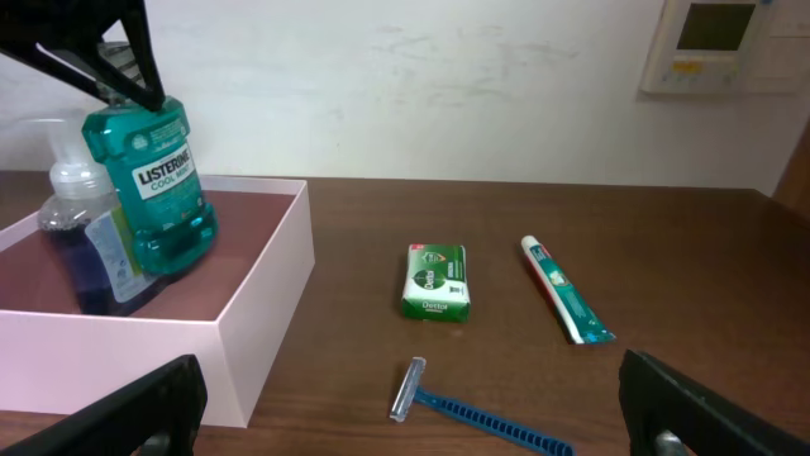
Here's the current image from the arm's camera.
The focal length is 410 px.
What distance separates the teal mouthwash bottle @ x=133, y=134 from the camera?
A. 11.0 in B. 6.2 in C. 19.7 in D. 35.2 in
A
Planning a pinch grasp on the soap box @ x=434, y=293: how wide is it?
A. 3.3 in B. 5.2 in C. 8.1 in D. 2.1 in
D
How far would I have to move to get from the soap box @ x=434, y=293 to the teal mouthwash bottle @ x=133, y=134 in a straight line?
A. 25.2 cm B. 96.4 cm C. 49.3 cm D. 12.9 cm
A
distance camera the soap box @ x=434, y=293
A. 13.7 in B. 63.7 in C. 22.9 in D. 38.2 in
A
